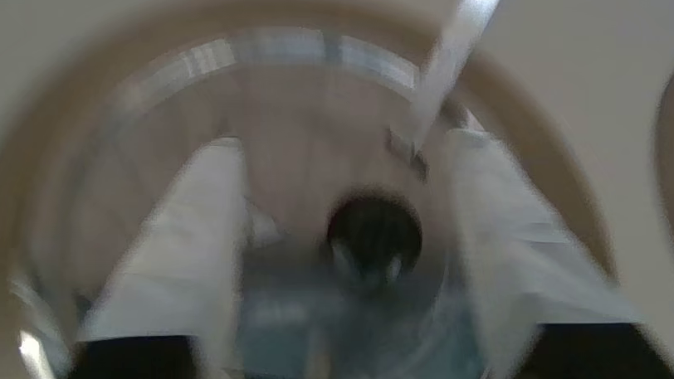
The camera sees the black knob @ 373,235 at a depth of 24.7 centimetres.
The point at 627,70 lies at roughly 36.0 centimetres from the camera.
The image puts the point at 331,265 at a depth of 26.7 centimetres.
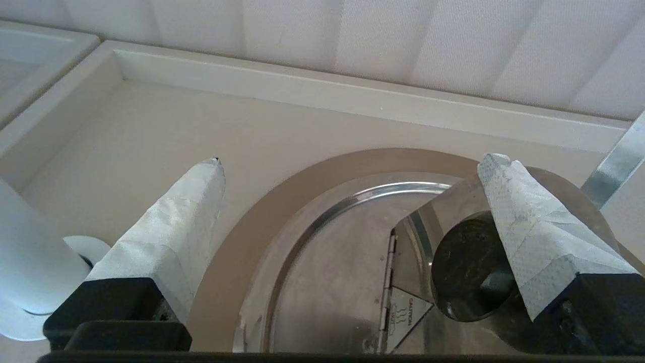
The camera sees the point at 422,193 at a depth of 24.3 centimetres.
The point at 338,232 lies at roughly 21.2 centimetres from the camera.
The image puts the point at 291,260 at a depth of 19.4 centimetres.
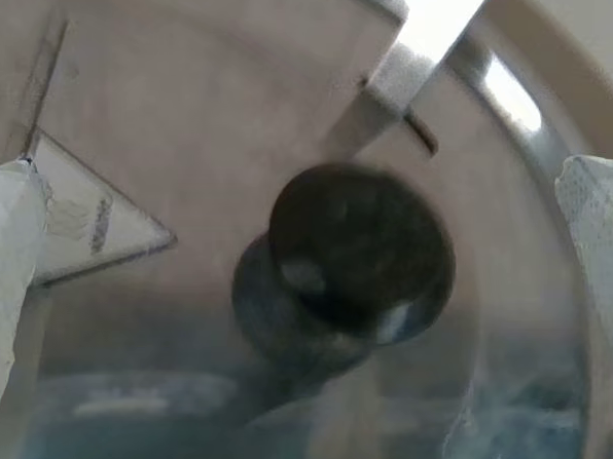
The camera sees the point at 363,362 at a depth of 16.9 centimetres.
The point at 115,423 lies at roughly 14.1 centimetres from the camera.
The image puts the point at 84,382 at a depth of 14.2 centimetres.
